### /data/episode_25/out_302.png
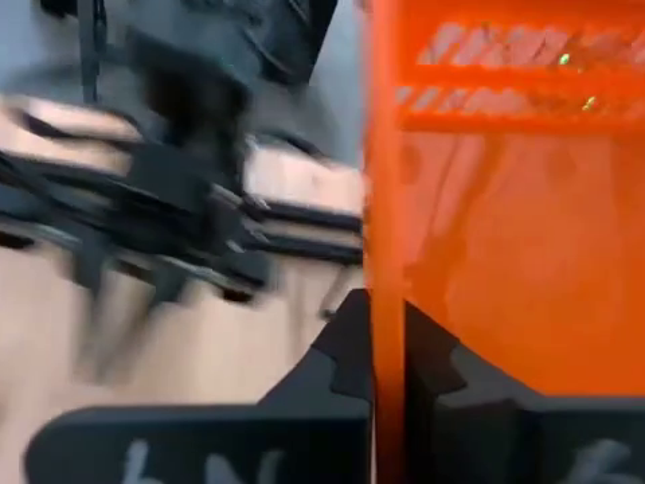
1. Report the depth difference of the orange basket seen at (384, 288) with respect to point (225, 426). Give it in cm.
I'd say 4.7 cm.
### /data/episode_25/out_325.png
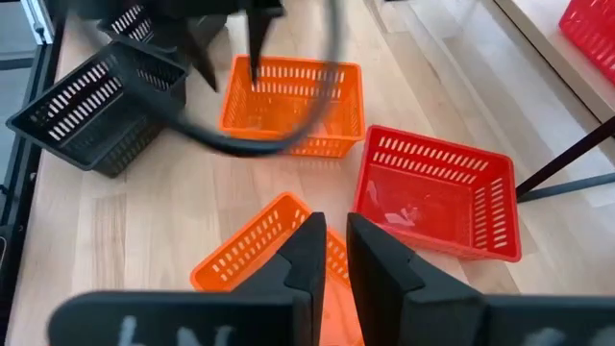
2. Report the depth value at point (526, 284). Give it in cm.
About 31.6 cm from the camera.
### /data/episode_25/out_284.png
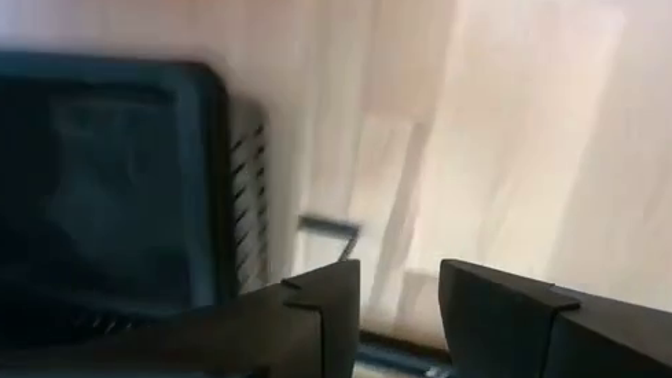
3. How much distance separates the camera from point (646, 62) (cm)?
24.6 cm or so.
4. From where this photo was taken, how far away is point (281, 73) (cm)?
That's 30.7 cm.
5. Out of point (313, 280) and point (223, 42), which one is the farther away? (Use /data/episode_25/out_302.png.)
Farther: point (313, 280)
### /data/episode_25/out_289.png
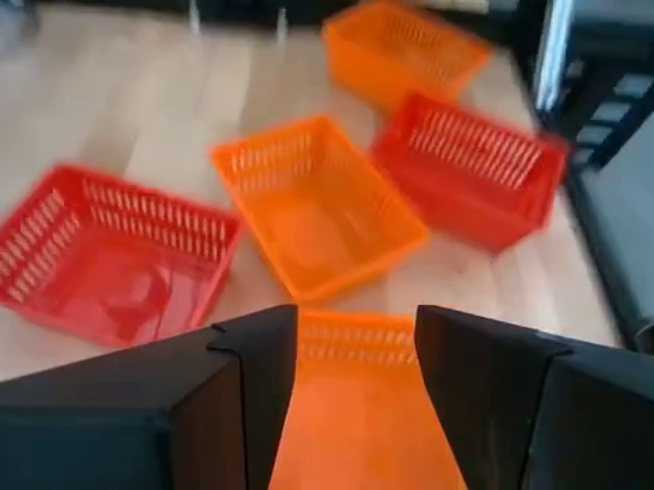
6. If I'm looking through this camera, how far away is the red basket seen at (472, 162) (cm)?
About 44.7 cm.
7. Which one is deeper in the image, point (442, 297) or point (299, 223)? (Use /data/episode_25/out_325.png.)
Point (299, 223) lies farther out.
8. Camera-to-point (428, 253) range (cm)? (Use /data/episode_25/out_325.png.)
It's about 32.4 cm away.
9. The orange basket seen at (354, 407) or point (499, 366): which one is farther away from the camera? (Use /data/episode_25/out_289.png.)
The orange basket seen at (354, 407) lies farther out.
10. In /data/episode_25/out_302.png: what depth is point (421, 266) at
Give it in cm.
The depth is 16.2 cm.
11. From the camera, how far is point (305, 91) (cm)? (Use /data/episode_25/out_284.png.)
It's 30.5 cm away.
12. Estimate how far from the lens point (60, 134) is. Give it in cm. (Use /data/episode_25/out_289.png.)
Somewhere near 43.8 cm.
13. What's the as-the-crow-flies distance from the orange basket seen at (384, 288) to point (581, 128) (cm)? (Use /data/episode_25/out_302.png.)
Roughly 14.2 cm.
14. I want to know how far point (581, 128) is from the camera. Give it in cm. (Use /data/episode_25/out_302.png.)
About 17.2 cm from the camera.
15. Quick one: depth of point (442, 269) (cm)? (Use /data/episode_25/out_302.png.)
It's roughly 16.3 cm from the lens.
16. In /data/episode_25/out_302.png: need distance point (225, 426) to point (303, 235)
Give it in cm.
I get 54.5 cm.
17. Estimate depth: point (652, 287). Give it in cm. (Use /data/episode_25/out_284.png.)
It's 27.5 cm away.
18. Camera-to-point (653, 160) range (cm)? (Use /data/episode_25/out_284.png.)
I'd estimate 25.7 cm.
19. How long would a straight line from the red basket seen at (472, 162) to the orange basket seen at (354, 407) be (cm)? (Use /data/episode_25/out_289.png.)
Just about 27.2 cm.
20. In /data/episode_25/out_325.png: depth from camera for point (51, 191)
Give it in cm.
Close to 33.4 cm.
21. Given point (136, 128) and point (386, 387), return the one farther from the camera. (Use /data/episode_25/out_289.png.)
The more distant is point (136, 128).
